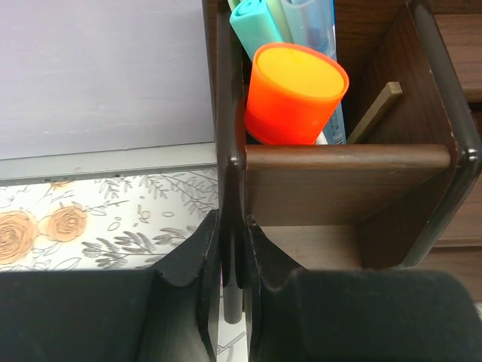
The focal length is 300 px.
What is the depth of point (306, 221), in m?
0.164
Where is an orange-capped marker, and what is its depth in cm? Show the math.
Position in the image: (298, 86)
Edges: (249, 89), (338, 102)
Apparent span = sqrt((338 - 249)**2 + (102 - 89)**2) = 90 px
Real span ~ 3.2 cm
Depth = focal length * real span / apparent span = 300 * 3.2 / 90 = 10.7 cm
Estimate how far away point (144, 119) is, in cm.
22.0
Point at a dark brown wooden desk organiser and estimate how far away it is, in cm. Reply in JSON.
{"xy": [372, 205], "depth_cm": 14.0}
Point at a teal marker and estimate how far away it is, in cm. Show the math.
Position in the image: (251, 20)
Edges: (237, 36), (272, 16)
Apparent span = sqrt((272 - 237)**2 + (36 - 16)**2) = 40 px
Real span ~ 1.6 cm
Depth = focal length * real span / apparent span = 300 * 1.6 / 40 = 12.0 cm
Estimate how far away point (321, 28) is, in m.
0.115
